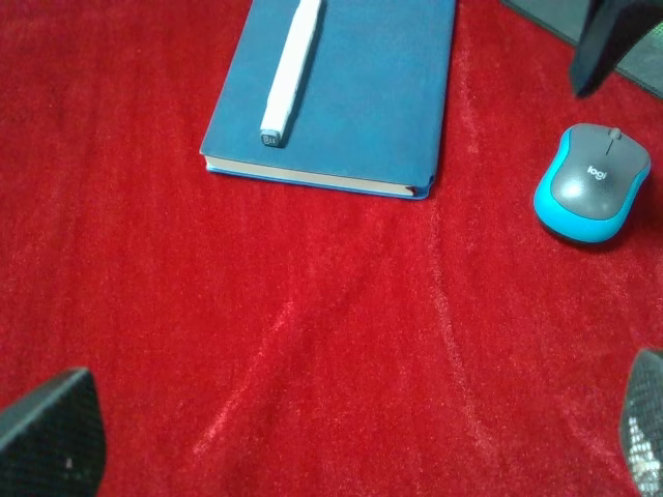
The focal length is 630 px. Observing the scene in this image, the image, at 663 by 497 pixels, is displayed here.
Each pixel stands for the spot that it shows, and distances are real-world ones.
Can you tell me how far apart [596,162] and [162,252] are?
0.276 meters

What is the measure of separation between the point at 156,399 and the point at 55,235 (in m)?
0.135

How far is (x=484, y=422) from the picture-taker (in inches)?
13.58

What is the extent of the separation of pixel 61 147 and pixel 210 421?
0.758 feet

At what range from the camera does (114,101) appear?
47.1 centimetres

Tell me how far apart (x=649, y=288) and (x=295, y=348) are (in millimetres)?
217

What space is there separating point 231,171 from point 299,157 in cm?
4.9

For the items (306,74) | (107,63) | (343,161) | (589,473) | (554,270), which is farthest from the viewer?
(107,63)

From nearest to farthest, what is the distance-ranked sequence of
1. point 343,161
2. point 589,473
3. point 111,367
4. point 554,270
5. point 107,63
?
1. point 589,473
2. point 111,367
3. point 554,270
4. point 343,161
5. point 107,63

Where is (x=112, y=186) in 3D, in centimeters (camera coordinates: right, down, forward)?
(-14.9, -3.9, 43.1)

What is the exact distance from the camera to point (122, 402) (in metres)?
0.354

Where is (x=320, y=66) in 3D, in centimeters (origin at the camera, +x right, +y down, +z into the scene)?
(-0.8, -13.0, 46.3)

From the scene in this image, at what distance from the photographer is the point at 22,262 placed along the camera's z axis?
1.317 ft

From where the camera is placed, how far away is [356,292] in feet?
1.269

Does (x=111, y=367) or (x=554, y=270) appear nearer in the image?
(x=111, y=367)

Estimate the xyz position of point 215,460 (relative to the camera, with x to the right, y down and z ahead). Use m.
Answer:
(-0.061, 0.115, 0.337)

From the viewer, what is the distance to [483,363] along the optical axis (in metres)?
0.362

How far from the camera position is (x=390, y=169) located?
0.417 m

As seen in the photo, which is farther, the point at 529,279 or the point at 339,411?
the point at 529,279

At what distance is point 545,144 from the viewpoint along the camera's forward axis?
1.457ft

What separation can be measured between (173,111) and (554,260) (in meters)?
0.286

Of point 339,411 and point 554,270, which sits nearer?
point 339,411

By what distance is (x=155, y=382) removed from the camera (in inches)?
14.17
